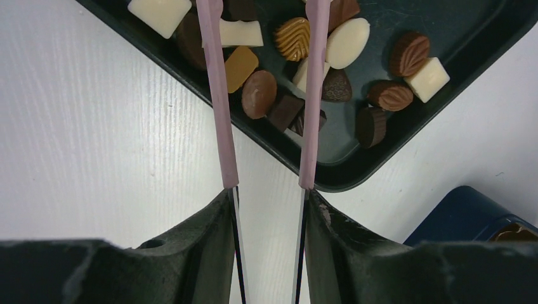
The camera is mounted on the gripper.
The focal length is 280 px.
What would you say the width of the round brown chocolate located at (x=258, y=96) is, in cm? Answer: 2.4 centimetres
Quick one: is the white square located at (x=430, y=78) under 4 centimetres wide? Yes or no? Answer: yes
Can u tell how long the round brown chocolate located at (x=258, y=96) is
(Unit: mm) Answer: 35 millimetres
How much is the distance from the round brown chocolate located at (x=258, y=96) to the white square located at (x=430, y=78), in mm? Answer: 139 millimetres
